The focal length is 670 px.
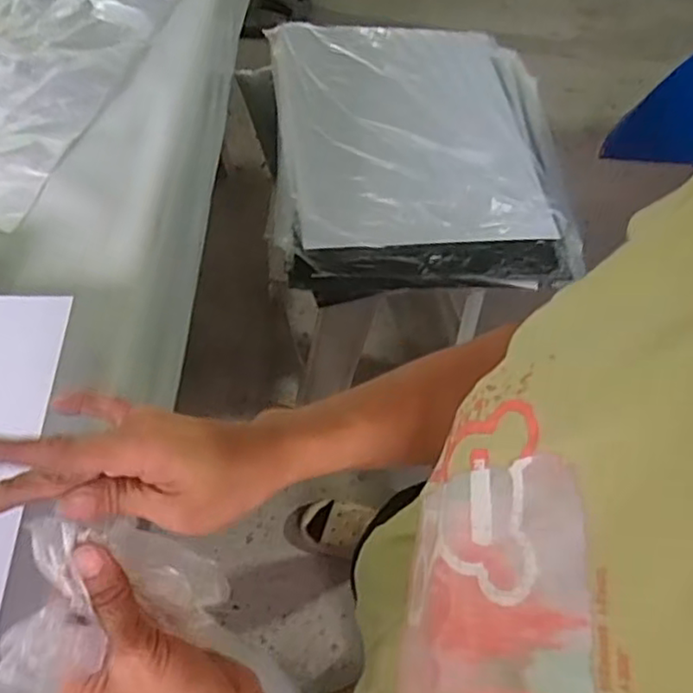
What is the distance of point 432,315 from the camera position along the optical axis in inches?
58.91

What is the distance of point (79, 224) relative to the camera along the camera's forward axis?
65.1 centimetres

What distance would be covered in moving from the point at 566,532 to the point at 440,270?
684 mm

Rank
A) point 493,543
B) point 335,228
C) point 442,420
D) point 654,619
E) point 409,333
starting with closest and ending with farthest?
1. point 654,619
2. point 493,543
3. point 442,420
4. point 335,228
5. point 409,333

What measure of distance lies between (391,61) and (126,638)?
1.036 meters

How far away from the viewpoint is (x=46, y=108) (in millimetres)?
695

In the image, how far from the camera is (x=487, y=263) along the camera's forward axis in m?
0.928

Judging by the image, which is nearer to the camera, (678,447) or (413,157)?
(678,447)

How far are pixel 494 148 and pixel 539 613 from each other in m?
0.901

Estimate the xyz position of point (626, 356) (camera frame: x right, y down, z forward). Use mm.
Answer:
(105, 3, 255)

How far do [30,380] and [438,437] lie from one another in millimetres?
329

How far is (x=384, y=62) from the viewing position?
1.103 m

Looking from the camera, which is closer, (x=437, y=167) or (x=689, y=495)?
(x=689, y=495)

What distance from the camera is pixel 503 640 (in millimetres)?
262

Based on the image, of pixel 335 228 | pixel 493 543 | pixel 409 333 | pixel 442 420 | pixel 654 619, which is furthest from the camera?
pixel 409 333

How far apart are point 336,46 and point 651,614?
1.074m

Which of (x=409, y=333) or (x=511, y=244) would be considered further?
(x=409, y=333)

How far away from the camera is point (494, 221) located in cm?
95.8

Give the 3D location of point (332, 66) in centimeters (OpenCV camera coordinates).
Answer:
(-2.3, -46.3, 107.9)

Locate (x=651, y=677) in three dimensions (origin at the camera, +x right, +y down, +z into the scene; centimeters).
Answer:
(9.3, 10.1, 21.3)

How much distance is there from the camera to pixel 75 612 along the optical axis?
0.304 meters

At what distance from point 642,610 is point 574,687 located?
0.036 m

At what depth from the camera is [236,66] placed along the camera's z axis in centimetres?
109.6
